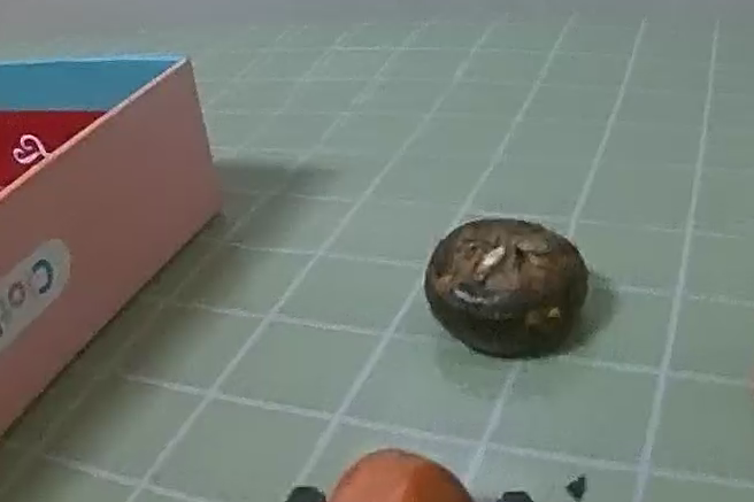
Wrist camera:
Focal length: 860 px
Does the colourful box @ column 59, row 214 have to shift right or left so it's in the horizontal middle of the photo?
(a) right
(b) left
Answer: a
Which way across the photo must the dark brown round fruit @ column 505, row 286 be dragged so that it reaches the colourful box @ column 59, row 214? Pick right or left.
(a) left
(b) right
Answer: a
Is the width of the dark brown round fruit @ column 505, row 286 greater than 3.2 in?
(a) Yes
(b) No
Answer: b
